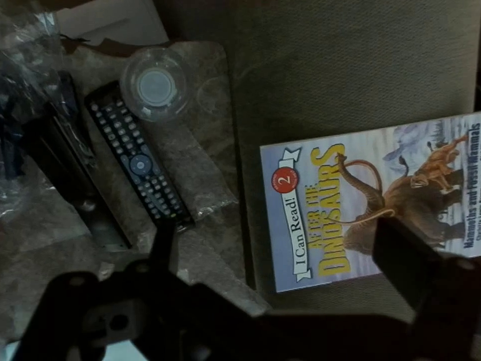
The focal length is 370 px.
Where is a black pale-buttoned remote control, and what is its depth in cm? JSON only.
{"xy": [116, 122], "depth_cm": 43.4}
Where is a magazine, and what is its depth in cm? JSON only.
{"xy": [406, 172], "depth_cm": 35.8}
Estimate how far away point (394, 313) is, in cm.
40.5
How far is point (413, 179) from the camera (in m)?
0.36
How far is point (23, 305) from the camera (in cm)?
51.3
